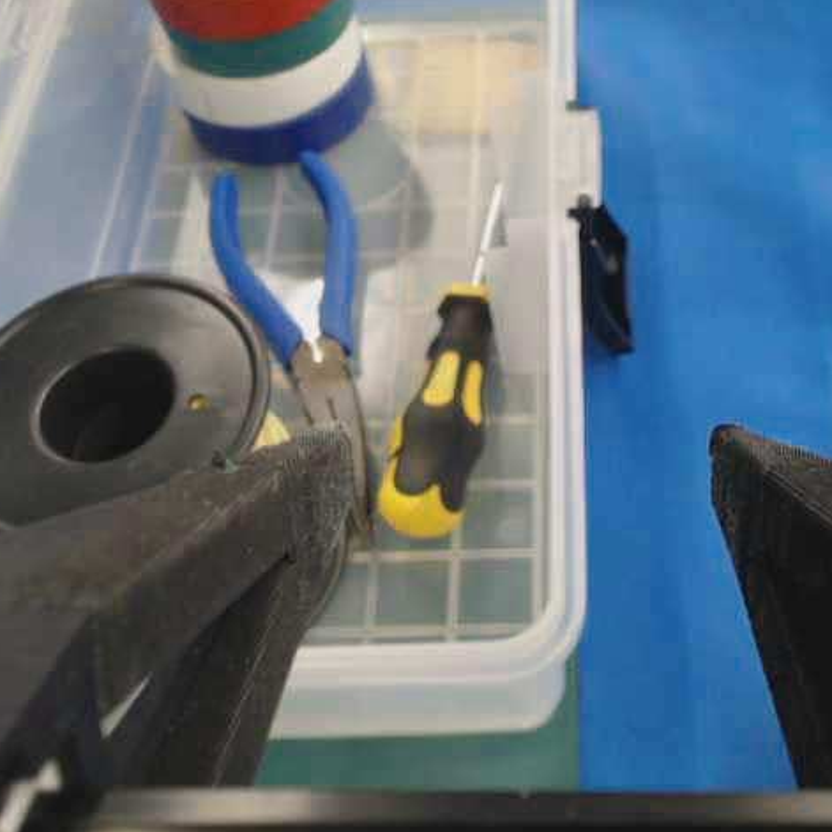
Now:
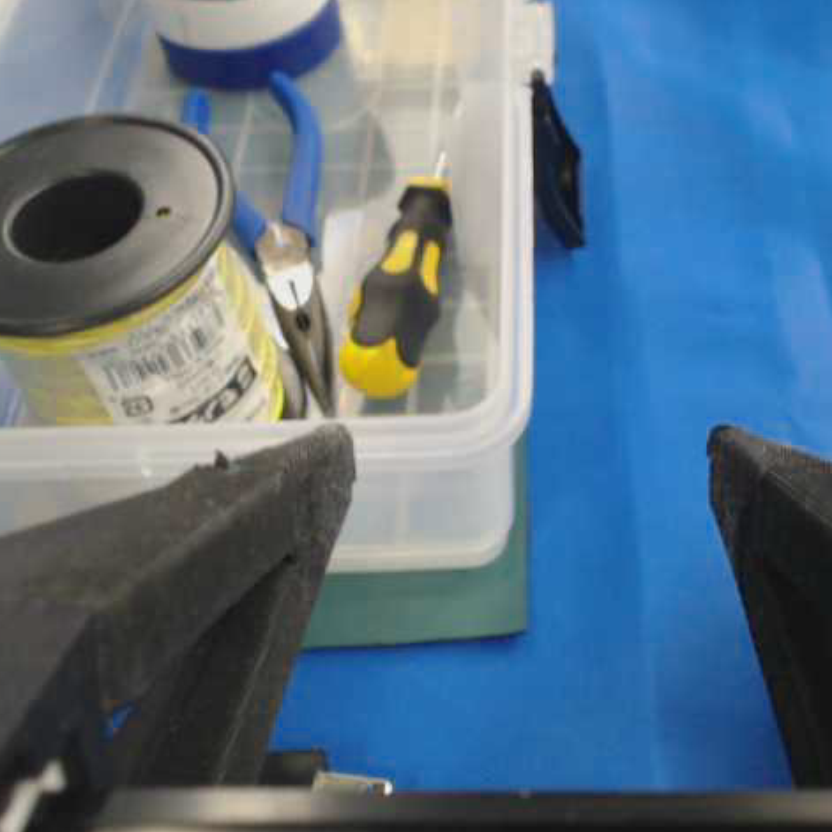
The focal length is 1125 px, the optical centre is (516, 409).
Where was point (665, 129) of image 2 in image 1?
[715, 207]
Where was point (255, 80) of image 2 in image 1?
[284, 155]
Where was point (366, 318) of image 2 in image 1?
[408, 463]
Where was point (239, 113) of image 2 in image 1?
[269, 193]
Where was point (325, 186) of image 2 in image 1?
[361, 278]
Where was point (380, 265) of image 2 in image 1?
[421, 395]
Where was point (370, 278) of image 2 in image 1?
[411, 410]
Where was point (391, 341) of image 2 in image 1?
[434, 488]
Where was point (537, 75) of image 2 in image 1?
[584, 200]
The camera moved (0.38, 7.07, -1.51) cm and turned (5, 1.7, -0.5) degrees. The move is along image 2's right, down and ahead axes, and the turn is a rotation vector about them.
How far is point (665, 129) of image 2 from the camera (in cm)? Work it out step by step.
Match in image 1: (715, 207)
Lens distortion: small
Corrected for the turn = (715, 207) rotated by (-5, -1.7, 0.5) degrees = (680, 309)
Parallax in y = 309 - 129 = 180 px
Pixels from centre = 309 - 409 = -100 px
Depth = (focal length × move down - pixels from centre × move ahead) / parallax = (1125 × 7.07 - (-100) × (-1.51)) / 180 = (7953.75 - 151) / 180 = 7802.75 / 180 = 43.3 cm
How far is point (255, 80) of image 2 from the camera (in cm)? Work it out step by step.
Match in image 1: (284, 155)
Lens distortion: small
Corrected for the turn = (284, 155) rotated by (-5, -1.7, 0.5) degrees = (255, 253)
Parallax in y = 253 - 80 = 173 px
Pixels from centre = 253 - 409 = -156 px
Depth = (focal length × move down - pixels from centre × move ahead) / parallax = (1125 × 7.07 - (-156) × (-1.51)) / 173 = (7953.75 - 235.56) / 173 = 7718.19 / 173 = 44.6 cm
